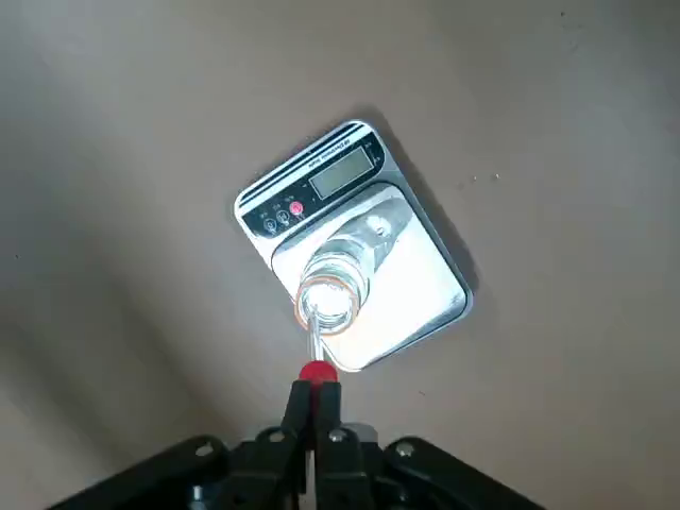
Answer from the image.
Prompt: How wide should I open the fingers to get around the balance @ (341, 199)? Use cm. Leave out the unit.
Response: 14.4

